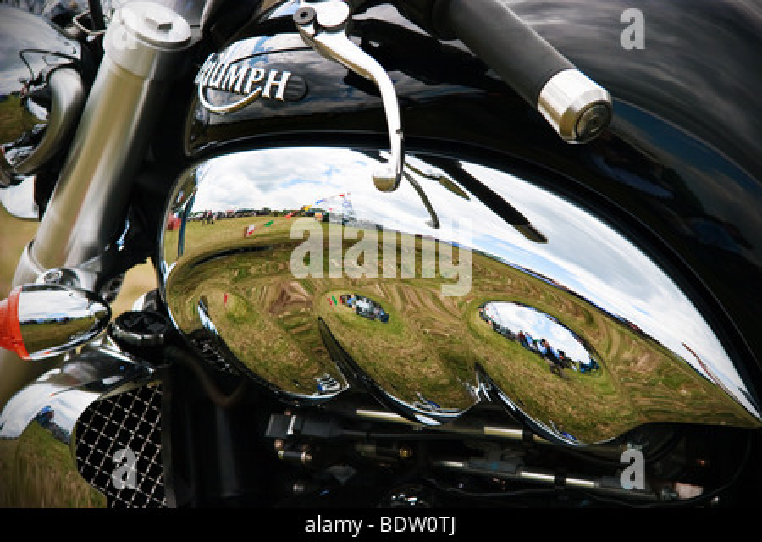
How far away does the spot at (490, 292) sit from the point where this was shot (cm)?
108.1

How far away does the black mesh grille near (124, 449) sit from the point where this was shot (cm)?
141.7

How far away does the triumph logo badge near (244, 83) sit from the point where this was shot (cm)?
118.0

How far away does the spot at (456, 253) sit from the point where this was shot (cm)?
107.8

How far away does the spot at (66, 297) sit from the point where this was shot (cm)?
127.7

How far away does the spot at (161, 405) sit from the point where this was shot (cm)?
142.3

